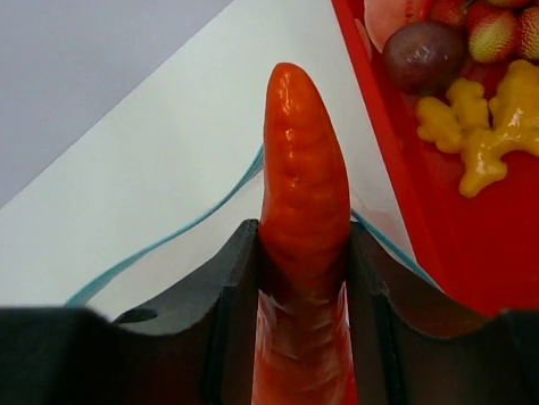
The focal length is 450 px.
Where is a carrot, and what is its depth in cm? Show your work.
Location: (301, 368)
Endpoints: (265, 253), (342, 256)
Size in pixels = √((342 - 265)² + (256 - 253)²) = 77 px
Real size ≈ 2.2 cm
Depth = focal length × real size / size in pixels = 450 × 2.2 / 77 = 12.9 cm
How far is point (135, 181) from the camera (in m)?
0.524
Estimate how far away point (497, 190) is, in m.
0.332
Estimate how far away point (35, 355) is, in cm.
3.6
